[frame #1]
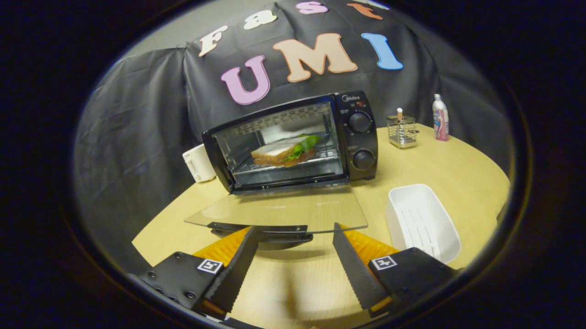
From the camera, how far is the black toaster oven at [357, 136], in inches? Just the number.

9.2

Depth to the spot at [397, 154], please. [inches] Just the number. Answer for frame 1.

14.5

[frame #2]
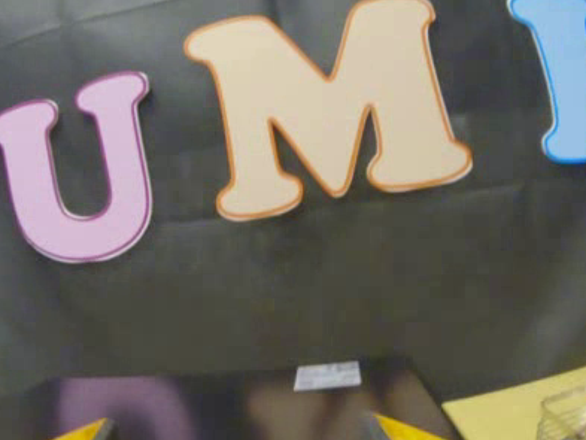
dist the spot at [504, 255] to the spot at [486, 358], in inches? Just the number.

6.8

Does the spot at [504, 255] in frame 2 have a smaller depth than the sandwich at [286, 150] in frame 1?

nope

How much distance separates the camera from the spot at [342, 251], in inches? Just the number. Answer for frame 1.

4.2

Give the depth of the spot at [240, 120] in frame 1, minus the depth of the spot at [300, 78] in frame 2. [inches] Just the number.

-15.3

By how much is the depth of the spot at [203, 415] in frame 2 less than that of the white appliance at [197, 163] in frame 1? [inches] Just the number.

9.6

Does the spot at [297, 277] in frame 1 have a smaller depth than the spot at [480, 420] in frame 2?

yep

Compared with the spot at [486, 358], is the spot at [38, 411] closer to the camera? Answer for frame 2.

yep

